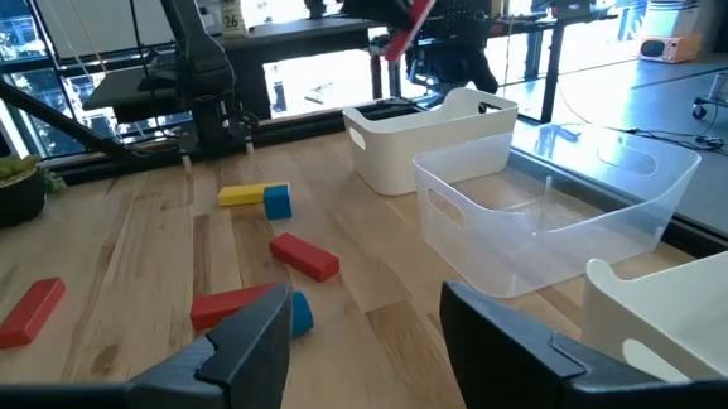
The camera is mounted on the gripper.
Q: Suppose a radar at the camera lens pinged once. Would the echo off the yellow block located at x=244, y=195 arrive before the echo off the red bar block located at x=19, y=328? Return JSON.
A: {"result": "no"}
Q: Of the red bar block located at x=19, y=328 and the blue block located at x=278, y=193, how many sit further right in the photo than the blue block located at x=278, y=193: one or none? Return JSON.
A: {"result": "none"}
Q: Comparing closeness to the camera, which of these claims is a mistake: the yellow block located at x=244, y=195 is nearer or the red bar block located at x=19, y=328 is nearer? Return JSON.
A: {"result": "the yellow block is nearer"}
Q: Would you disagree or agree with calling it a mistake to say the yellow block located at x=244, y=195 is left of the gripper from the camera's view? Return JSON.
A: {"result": "disagree"}
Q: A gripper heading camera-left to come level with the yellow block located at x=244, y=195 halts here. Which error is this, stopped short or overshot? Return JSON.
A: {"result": "stopped short"}
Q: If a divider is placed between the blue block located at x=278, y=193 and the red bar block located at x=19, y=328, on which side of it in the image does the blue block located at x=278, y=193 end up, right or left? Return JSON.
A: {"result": "right"}
